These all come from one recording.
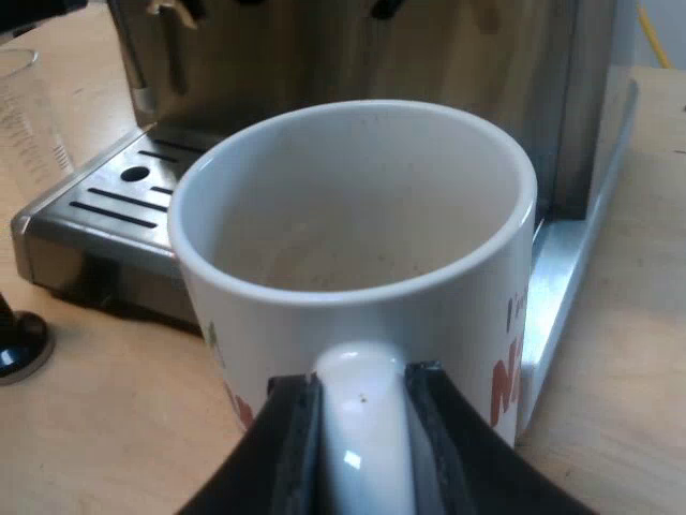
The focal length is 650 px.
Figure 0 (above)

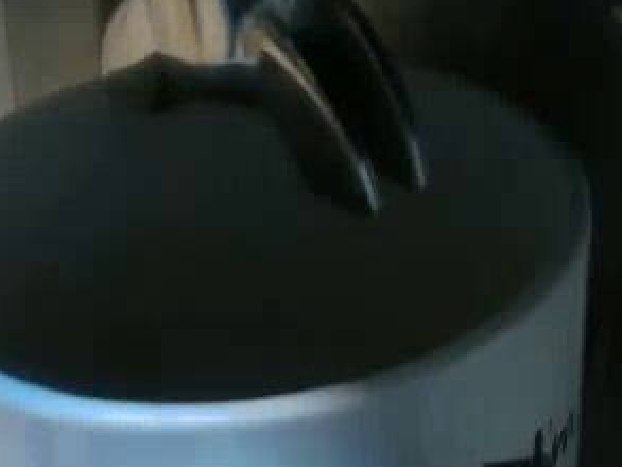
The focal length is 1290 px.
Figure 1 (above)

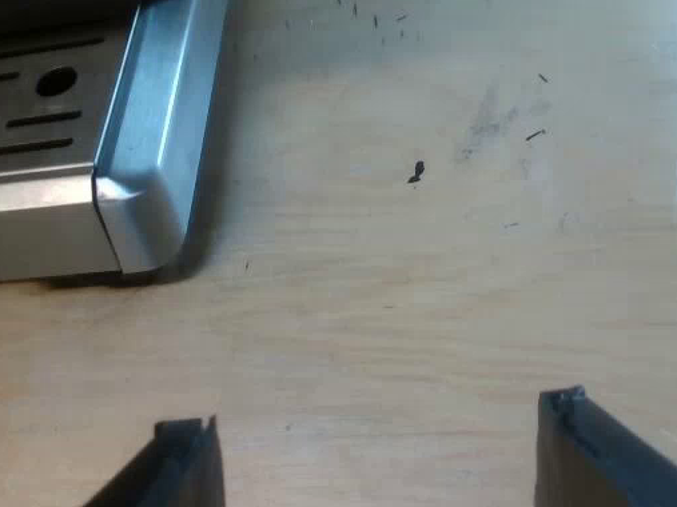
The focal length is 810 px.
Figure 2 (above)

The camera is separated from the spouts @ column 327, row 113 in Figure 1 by five inches.
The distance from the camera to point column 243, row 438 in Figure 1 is five inches.
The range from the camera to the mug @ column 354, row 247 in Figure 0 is eight inches.
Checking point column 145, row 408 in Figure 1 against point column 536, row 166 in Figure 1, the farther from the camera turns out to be point column 536, row 166 in Figure 1.
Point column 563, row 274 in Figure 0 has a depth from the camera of thirteen inches.
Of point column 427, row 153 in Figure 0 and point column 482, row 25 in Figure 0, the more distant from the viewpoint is point column 482, row 25 in Figure 0.
